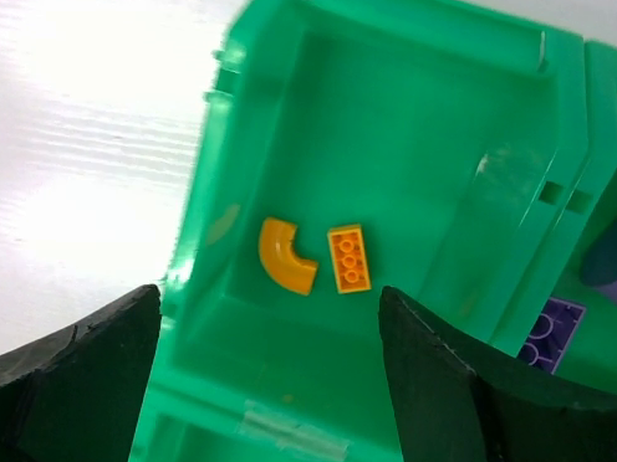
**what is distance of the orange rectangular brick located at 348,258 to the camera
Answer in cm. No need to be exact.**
It's roughly 25 cm from the lens.

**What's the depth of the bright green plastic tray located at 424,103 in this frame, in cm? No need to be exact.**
23 cm from the camera.

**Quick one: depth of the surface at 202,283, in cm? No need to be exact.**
The camera is 20 cm from the surface at 202,283.

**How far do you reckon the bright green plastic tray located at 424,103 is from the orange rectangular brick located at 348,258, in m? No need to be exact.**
They're about 0.08 m apart.

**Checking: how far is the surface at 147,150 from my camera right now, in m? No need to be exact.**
About 0.25 m from the camera.

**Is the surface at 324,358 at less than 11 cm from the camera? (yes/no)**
No

